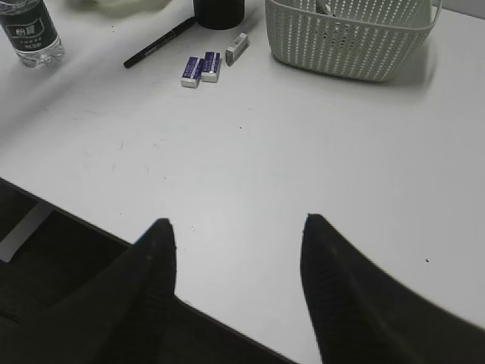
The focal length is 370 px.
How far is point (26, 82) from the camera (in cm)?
48.2
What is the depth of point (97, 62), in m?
0.507
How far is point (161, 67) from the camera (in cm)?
50.4
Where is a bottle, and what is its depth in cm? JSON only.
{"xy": [29, 31], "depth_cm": 45.8}
